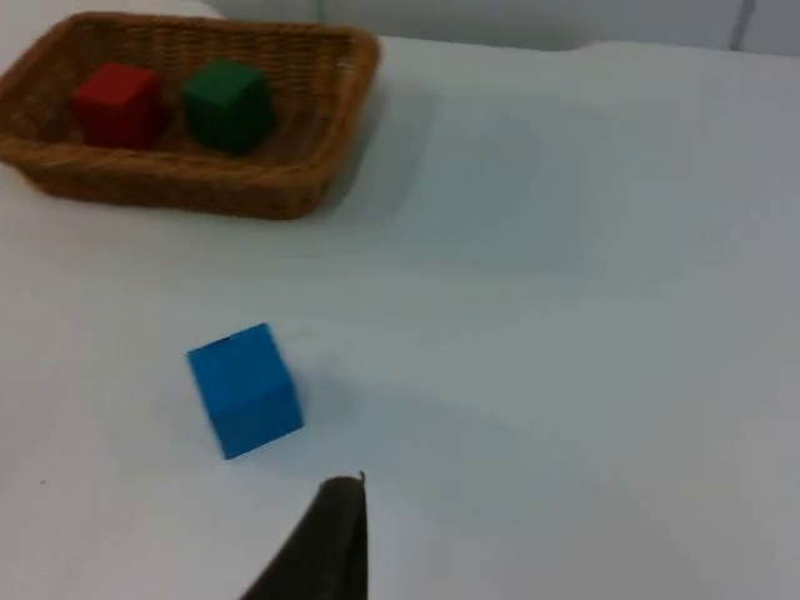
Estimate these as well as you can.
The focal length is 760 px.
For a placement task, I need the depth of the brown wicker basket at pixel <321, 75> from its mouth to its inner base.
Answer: about 5 cm
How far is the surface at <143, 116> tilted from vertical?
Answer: about 2 deg
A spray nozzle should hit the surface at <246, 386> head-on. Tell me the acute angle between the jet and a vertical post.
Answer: about 3 deg
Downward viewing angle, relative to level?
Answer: about 48 deg
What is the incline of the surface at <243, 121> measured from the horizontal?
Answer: about 90 deg
